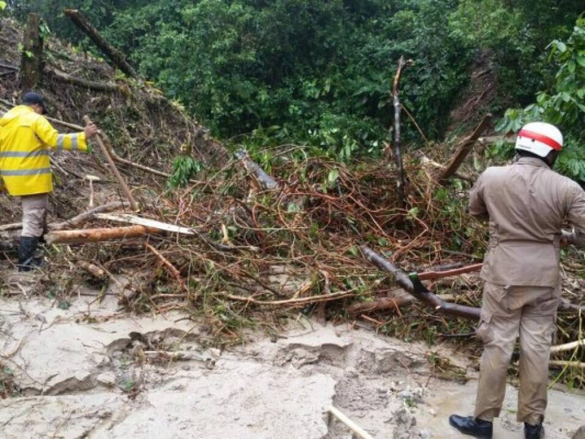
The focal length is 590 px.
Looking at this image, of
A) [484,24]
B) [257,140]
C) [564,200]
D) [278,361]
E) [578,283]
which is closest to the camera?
[564,200]

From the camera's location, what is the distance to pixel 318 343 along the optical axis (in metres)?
4.23

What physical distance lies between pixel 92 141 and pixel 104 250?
352 cm

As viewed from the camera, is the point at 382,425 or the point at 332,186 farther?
the point at 332,186

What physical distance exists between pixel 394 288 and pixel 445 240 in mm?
1025

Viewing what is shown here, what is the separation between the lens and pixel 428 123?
12.4 metres

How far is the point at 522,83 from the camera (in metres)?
11.5

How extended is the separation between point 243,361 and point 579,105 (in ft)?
10.6

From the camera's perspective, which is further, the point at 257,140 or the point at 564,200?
the point at 257,140

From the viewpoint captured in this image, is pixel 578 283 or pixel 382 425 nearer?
pixel 382 425

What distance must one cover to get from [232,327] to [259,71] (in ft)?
30.6

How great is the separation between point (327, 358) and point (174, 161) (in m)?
3.22

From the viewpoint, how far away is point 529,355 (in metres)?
3.31

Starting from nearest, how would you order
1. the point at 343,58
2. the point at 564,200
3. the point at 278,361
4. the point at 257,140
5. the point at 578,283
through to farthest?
the point at 564,200, the point at 278,361, the point at 578,283, the point at 257,140, the point at 343,58

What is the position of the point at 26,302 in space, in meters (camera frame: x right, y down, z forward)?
(-2.02, 0.63, 4.46)

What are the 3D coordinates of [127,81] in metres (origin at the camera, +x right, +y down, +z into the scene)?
(-2.59, -2.17, 9.23)

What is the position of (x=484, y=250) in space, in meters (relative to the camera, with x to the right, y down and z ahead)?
(1.74, 0.28, 5.30)

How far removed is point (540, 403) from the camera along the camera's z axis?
3.32 metres

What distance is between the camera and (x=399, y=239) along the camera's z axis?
17.9 ft

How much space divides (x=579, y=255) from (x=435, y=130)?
7057 mm

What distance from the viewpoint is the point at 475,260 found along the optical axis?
5273mm

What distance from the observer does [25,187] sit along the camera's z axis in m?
4.98

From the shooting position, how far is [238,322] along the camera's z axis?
434cm
